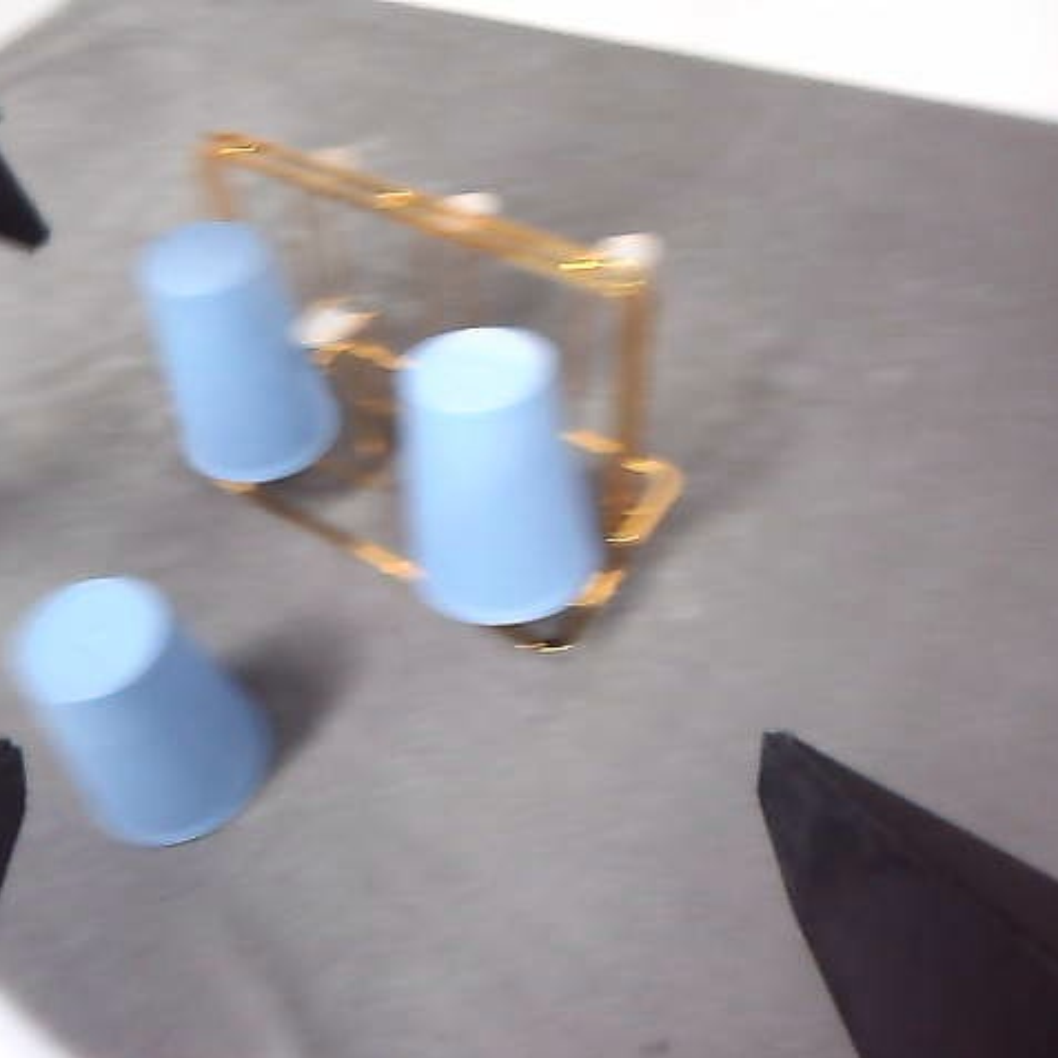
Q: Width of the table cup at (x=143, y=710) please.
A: 7.6 cm
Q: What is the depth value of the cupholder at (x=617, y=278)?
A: 37.5 cm
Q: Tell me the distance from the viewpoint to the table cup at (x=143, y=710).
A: 37.9 cm
